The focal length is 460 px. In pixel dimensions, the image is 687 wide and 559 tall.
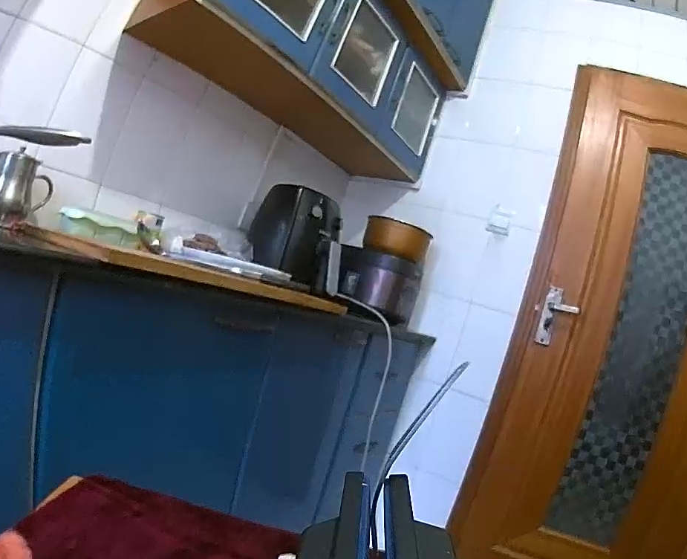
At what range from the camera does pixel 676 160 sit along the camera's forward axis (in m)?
1.195

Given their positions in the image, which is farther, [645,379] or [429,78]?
[429,78]

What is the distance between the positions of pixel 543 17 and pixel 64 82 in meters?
1.725

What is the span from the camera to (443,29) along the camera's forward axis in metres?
1.402

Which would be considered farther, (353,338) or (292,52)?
(353,338)

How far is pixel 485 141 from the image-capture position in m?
1.595

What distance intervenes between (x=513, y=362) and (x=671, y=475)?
0.636 meters

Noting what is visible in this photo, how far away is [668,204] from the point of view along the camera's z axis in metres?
1.190

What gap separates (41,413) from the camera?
50.7 centimetres

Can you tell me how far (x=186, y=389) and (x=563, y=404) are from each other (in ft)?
3.488

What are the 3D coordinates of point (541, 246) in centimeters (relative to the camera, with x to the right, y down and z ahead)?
(62.9, -12.4, 137.9)

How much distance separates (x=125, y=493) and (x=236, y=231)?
3.674 ft

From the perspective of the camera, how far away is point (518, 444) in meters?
1.252

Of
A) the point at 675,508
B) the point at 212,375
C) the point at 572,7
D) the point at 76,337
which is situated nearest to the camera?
the point at 76,337

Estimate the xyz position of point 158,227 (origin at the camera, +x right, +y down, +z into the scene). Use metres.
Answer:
(-0.471, -0.148, 1.108)

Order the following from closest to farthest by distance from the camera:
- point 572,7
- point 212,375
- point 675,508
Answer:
point 212,375
point 675,508
point 572,7

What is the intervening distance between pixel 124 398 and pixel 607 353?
1266mm

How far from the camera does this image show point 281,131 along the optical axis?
147.5 cm

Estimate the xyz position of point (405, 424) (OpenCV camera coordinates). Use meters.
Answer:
(0.213, 0.502, 1.526)

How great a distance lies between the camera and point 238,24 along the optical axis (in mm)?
866

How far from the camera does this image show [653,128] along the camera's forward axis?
1240 millimetres

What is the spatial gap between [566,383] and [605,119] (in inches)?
35.59

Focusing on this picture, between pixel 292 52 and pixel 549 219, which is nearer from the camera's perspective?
pixel 292 52
